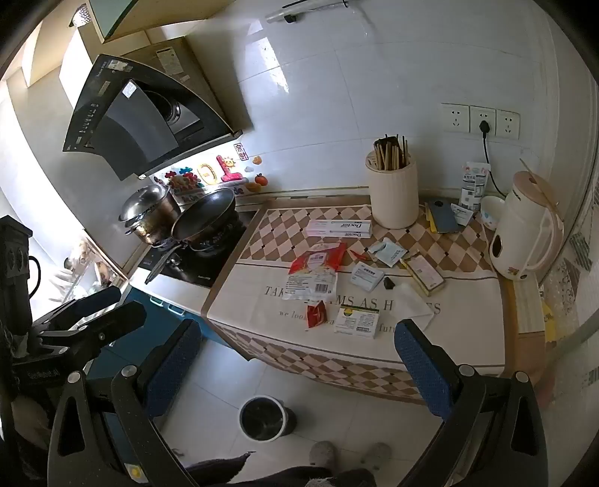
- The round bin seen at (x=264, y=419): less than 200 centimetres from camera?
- yes
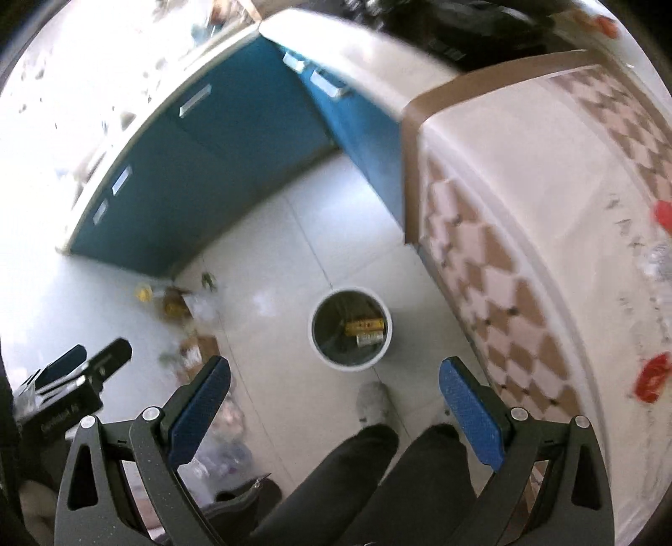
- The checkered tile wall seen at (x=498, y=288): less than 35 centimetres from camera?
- yes
